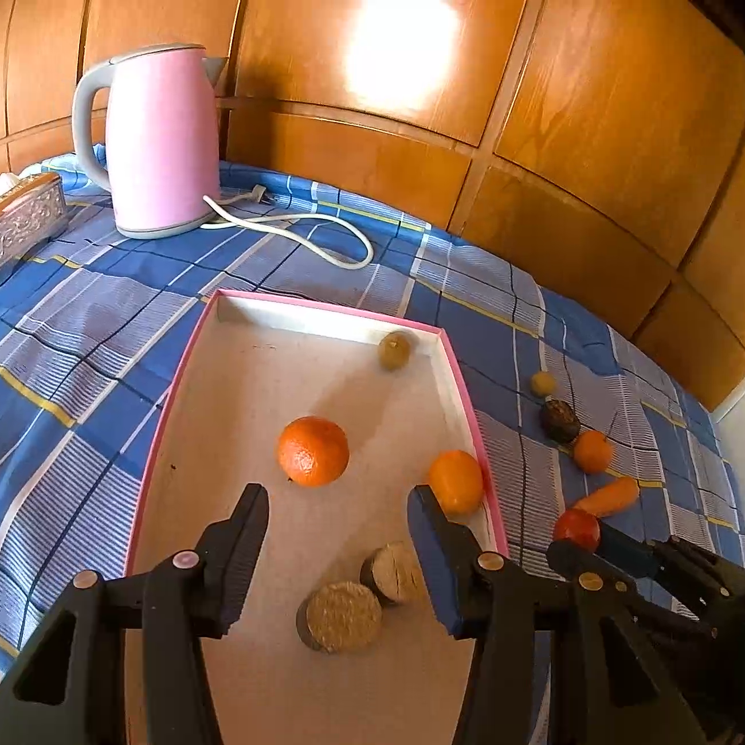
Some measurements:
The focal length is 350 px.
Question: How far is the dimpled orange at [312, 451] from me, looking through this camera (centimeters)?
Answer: 17.7 centimeters

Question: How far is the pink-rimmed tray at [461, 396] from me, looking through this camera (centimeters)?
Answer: 23.9 centimeters

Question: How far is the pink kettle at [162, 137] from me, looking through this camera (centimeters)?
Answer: 26.5 centimeters

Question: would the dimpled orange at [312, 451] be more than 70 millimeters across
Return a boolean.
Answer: False

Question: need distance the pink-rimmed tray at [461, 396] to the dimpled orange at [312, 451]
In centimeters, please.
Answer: 12.1 centimeters

